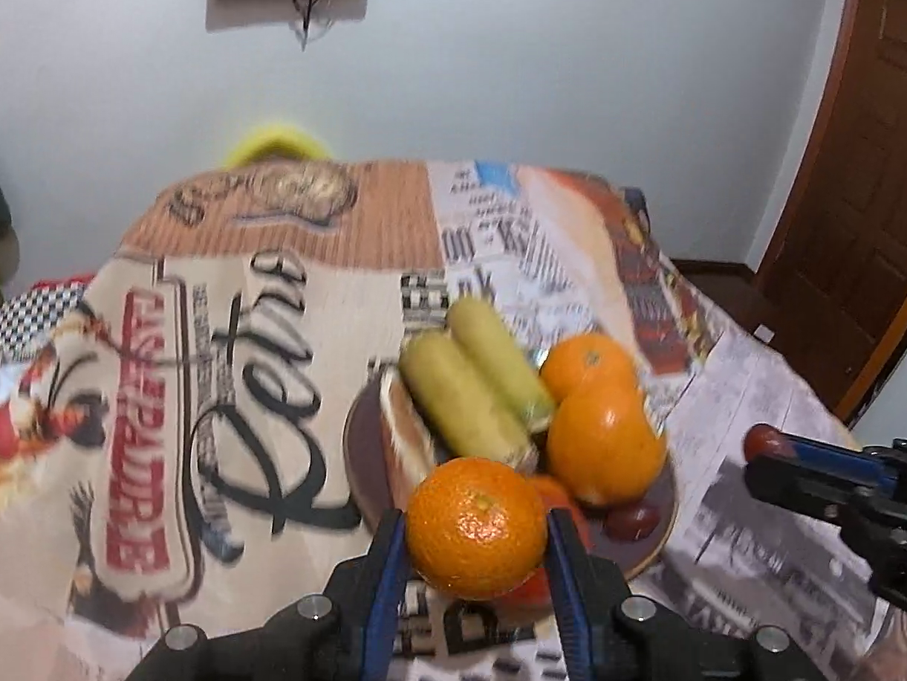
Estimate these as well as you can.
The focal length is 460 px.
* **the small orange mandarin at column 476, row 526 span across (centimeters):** 3
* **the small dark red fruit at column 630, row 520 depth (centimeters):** 23
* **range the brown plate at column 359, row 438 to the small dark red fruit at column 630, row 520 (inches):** 6
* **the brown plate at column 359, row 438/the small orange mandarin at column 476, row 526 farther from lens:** brown plate
